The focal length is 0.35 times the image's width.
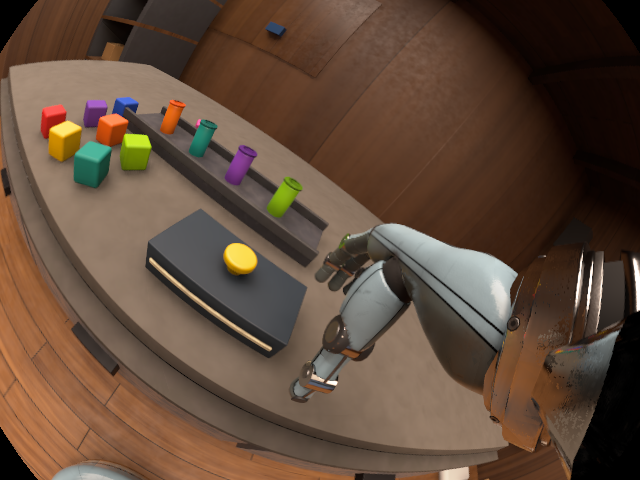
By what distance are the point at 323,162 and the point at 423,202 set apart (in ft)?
3.56

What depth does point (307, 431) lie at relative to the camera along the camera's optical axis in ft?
0.73

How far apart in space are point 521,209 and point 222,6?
13.242ft

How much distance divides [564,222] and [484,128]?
192.3 centimetres

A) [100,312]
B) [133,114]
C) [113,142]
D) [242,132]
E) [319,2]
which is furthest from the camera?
[319,2]

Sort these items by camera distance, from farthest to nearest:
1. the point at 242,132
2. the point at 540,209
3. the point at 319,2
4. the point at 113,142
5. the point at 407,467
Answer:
1. the point at 540,209
2. the point at 319,2
3. the point at 242,132
4. the point at 113,142
5. the point at 407,467

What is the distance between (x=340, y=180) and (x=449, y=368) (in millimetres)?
2184

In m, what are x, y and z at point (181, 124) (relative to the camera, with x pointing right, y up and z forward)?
(-0.380, 0.317, 0.472)

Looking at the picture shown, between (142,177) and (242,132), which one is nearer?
(142,177)

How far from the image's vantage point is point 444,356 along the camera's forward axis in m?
0.06

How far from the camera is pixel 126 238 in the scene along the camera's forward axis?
225mm

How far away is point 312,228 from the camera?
1.725ft

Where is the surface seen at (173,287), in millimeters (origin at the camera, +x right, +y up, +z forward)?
(-177, -57, 225)

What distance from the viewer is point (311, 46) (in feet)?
5.07

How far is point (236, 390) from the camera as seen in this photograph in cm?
19.6

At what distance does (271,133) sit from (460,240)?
2.34m

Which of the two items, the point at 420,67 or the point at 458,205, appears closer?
the point at 420,67

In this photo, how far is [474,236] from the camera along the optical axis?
2.12m

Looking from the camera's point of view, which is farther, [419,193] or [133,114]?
[419,193]

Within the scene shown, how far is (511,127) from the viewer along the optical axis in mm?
1503

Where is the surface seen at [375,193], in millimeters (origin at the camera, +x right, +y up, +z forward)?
(551, 462, 2137)

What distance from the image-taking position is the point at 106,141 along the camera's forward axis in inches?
10.65

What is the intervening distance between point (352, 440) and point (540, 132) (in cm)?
307.2
